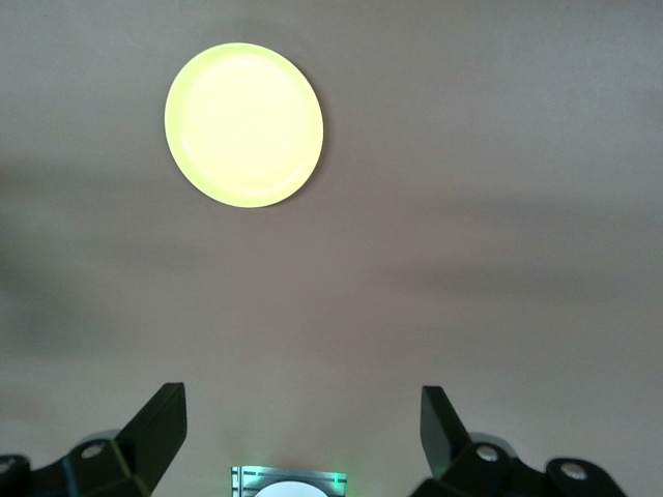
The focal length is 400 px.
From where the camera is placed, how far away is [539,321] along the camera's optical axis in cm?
56.3

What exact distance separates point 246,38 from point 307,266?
28.4cm

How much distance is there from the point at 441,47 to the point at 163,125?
0.339 m

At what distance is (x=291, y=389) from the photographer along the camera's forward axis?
0.613 m

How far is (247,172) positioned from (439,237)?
0.260 metres

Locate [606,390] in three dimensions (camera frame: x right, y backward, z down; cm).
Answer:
(41.2, -60.1, 21.3)

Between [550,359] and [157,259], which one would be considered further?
[550,359]

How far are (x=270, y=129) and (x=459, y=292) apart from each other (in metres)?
0.327

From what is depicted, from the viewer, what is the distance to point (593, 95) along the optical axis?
461 millimetres

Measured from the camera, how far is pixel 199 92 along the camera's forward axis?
1.522 feet

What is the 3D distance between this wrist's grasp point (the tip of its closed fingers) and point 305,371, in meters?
0.454

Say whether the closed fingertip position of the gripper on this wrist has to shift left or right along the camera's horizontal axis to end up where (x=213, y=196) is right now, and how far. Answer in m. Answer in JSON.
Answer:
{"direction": "left", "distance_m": 0.139}

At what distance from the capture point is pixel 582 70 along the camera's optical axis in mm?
452

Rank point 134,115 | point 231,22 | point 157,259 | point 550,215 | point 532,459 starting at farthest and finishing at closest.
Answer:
point 532,459 → point 157,259 → point 550,215 → point 134,115 → point 231,22

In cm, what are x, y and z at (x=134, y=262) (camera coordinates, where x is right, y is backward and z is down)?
(-27.4, -54.6, 1.7)

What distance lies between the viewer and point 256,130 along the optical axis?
1.571ft

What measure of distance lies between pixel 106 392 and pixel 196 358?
165mm

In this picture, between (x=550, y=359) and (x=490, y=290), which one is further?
(x=550, y=359)

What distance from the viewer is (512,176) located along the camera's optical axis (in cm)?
49.5

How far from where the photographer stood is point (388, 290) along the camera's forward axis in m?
0.551

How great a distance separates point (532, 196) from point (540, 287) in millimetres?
130

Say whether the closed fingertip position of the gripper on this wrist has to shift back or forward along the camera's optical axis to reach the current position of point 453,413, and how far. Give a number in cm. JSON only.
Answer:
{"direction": "back", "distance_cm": 3.6}

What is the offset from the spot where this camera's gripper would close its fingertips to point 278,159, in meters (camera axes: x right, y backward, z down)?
(-0.057, -0.325, -0.170)

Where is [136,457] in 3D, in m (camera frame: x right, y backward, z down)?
(-0.056, -0.113, 0.059)

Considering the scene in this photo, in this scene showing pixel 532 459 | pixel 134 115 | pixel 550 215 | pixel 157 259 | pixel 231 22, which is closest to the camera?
pixel 231 22

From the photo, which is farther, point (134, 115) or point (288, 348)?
point (288, 348)

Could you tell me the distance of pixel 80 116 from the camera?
481 millimetres
